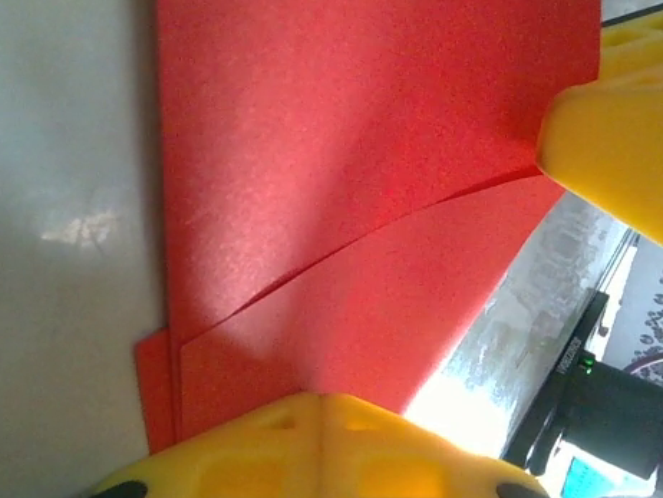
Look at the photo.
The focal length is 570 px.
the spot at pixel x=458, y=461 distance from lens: 3in.
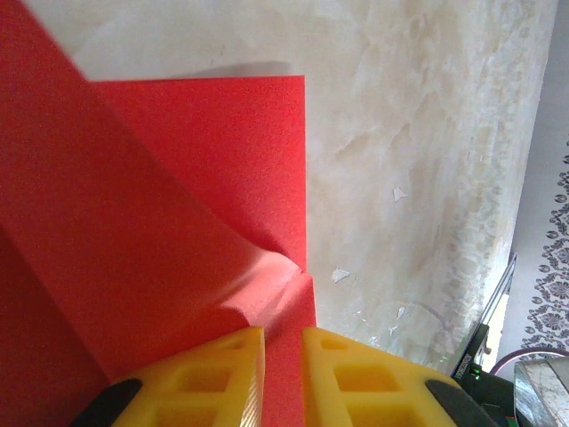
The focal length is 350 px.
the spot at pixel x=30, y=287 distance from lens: 2in.
